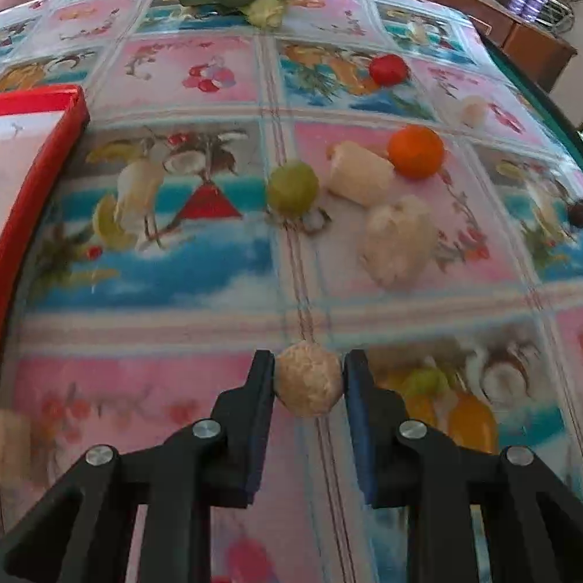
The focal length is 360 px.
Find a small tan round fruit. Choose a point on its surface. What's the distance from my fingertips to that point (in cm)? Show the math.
Where the fingertips would meet: pixel (307, 361), depth ≈ 13.1 cm
Small tan round fruit: pixel (309, 386), depth ≈ 11.1 cm
Ahead = object depth − fingertip depth = 11.1 − 13.1 = -2.0 cm
Right of the fingertips ≈ 0.1 cm
Down from the fingertips ≈ 0.3 cm
Straight-line distance = √(ahead² + right² + down²) = √((-2.0)² + 0.1² + 0.3²) = 2.0 cm
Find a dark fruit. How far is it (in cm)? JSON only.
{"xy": [582, 213], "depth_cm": 22.0}
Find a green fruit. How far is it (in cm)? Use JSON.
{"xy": [292, 189], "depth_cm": 16.3}
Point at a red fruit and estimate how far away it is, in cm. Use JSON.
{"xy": [388, 69], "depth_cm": 25.5}
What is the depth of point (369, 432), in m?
0.08
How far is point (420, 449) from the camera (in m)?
0.07
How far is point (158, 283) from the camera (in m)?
0.15
